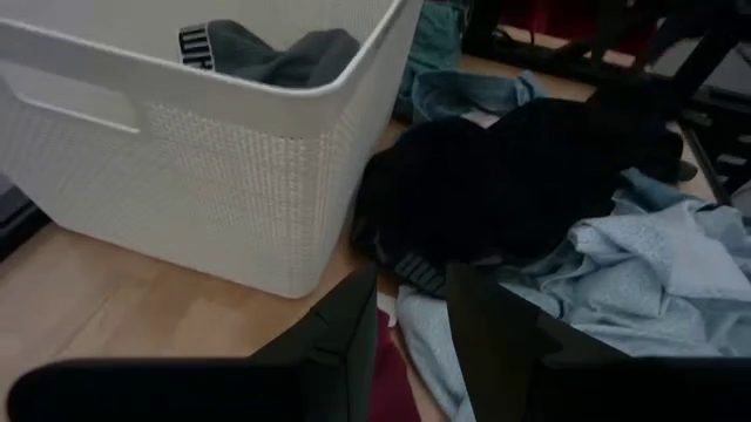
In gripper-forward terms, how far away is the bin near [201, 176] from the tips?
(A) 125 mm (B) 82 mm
A
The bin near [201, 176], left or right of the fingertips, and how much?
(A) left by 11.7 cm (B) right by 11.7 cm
A
